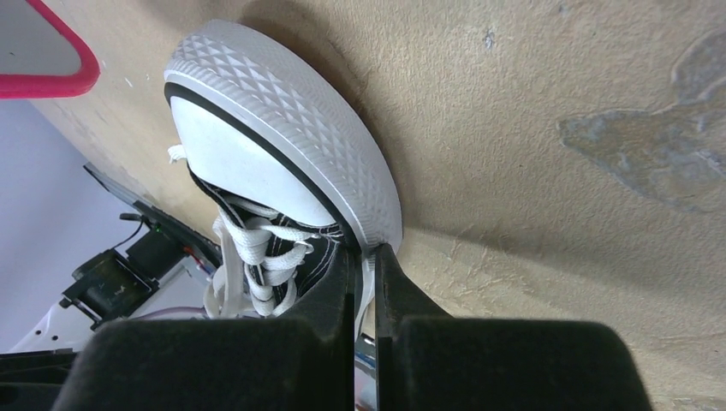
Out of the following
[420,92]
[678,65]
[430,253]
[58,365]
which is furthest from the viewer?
[58,365]

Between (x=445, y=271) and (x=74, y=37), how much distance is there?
0.581 feet

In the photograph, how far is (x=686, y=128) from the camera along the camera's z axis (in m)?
0.068

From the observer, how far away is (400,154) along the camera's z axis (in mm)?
124

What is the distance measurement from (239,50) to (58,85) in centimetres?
7.1

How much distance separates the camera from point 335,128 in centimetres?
10.6

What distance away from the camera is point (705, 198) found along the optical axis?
75 millimetres

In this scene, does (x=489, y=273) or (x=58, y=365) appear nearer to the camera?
(x=489, y=273)

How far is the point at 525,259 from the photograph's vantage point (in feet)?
0.407

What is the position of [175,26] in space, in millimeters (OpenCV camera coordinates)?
(-80, -76, 151)

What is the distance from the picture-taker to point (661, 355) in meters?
0.117

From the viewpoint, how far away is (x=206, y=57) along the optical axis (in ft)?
0.332

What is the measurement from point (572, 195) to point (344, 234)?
68mm

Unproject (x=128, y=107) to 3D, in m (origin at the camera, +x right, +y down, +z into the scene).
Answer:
(-0.175, -0.076, 0.268)

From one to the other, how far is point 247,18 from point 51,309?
505 millimetres

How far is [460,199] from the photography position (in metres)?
0.122

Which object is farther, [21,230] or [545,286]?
[21,230]

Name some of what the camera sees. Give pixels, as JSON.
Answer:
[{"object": "black white shoe", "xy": [365, 286]}]
